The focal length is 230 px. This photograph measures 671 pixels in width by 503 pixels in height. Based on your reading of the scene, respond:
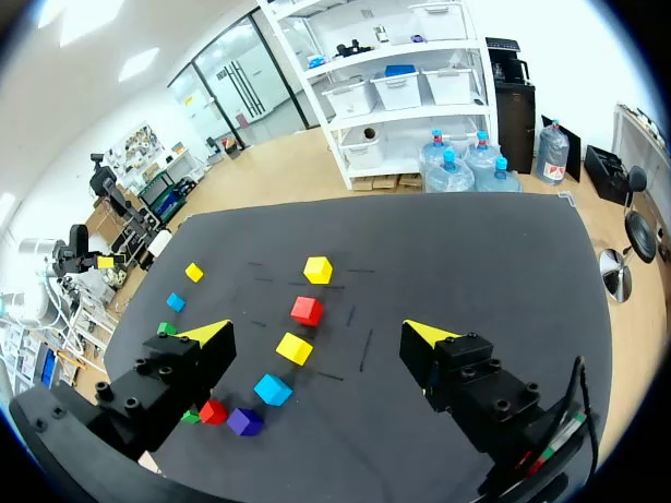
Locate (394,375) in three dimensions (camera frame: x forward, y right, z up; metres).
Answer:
(0.234, 0.069, -0.145)

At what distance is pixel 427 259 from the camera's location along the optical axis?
321 millimetres

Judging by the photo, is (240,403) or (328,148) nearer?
(240,403)

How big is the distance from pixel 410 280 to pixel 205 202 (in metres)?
3.490

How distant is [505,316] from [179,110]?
19.308ft

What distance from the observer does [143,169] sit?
3.092 meters

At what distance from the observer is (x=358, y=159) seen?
5.190 ft

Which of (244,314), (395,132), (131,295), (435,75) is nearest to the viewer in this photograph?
(244,314)

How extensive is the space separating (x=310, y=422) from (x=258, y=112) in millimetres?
4515

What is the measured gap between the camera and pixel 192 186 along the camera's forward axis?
3905 mm

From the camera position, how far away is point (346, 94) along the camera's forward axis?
1212 mm

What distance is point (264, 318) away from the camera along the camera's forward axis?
1.154ft

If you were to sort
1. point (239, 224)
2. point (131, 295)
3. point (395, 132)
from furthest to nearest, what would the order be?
1. point (131, 295)
2. point (395, 132)
3. point (239, 224)

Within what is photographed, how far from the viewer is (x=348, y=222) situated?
431 millimetres

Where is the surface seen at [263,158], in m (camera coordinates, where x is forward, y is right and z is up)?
(3.276, -1.118, 1.449)

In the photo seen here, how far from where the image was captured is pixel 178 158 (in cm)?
369.9

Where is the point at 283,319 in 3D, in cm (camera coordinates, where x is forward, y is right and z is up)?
(33.9, -8.0, -10.5)

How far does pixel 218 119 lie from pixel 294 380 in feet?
16.838

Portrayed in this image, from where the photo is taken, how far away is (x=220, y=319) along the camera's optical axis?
1.245 feet

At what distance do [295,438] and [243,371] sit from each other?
13.2 cm

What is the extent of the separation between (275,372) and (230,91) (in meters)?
4.658

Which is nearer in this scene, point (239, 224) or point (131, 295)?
point (239, 224)

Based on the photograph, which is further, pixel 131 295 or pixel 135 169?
pixel 135 169
